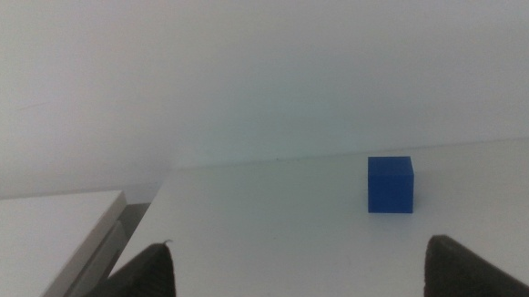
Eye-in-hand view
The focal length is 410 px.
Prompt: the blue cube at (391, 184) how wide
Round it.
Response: 5 centimetres

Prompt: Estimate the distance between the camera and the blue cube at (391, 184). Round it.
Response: 47 centimetres

